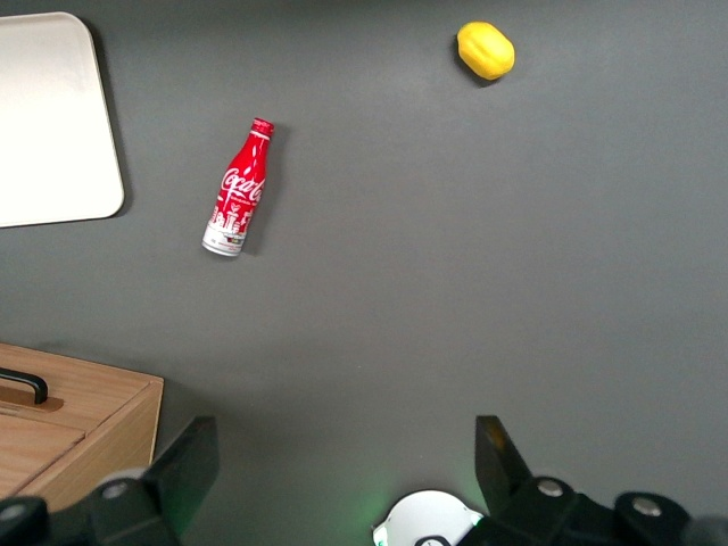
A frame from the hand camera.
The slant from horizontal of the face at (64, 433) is 88 deg.
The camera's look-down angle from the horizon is 78 deg.
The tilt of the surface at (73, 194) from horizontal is 1 deg.
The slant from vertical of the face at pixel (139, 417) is 2 deg.
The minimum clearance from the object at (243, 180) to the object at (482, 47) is 10 in.
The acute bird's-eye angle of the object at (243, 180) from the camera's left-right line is 66 deg.
